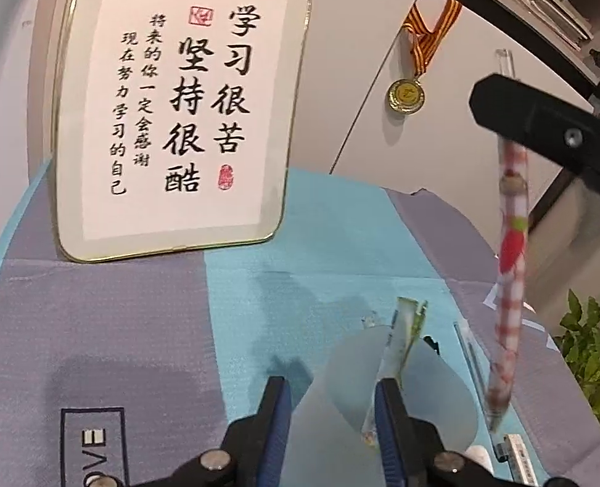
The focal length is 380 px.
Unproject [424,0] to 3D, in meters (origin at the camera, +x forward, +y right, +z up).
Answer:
(0.498, 0.186, 0.402)

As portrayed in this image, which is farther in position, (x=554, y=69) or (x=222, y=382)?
(x=554, y=69)

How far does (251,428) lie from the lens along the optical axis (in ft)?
0.284

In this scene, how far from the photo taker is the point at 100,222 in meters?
0.251

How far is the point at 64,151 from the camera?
22.2 cm

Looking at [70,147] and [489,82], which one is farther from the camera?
[70,147]

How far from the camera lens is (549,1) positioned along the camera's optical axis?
0.585m

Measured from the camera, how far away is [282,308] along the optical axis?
0.288 m

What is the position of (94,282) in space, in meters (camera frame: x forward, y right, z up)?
(0.244, -0.149, -0.023)

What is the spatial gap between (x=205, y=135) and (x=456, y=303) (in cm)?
29.3

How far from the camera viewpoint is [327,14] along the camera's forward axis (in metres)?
0.504

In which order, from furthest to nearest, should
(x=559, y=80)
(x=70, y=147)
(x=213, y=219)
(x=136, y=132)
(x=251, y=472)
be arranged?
1. (x=559, y=80)
2. (x=213, y=219)
3. (x=136, y=132)
4. (x=70, y=147)
5. (x=251, y=472)

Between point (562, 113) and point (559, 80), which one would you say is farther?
point (559, 80)

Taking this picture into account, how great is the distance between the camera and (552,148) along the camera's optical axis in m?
0.083

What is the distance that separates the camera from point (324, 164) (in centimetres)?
68.7

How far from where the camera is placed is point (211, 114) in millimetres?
276

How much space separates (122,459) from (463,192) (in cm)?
79.3

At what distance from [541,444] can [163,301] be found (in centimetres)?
34.3

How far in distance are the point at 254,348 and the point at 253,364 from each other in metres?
0.013

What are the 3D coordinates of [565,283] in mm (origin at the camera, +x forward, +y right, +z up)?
(784, 670, -83)

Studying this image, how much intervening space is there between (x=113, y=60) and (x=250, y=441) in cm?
25.6

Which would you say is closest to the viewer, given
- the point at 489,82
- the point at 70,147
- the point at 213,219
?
the point at 489,82

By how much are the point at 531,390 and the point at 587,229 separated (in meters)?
0.687
